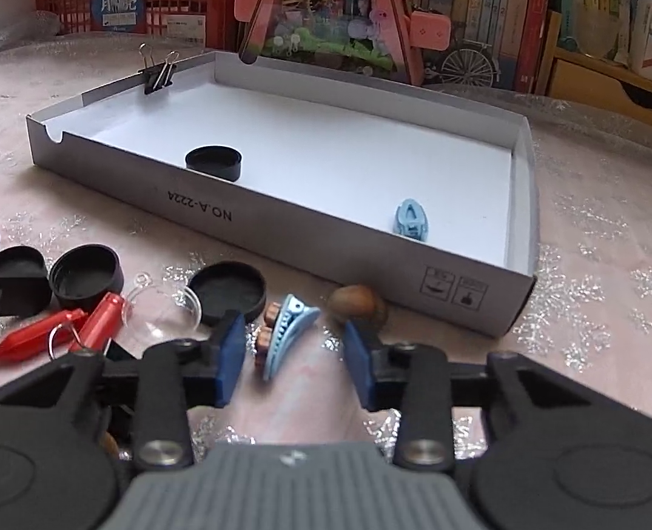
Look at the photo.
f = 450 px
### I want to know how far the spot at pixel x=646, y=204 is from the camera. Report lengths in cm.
32.0 cm

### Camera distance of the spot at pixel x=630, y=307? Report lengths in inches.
8.4 in

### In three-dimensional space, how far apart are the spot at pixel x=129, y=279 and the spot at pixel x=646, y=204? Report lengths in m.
0.395 m

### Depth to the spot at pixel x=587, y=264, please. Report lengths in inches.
9.5 in

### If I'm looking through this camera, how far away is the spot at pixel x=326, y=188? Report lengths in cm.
27.1 cm

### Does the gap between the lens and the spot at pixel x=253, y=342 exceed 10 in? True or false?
false

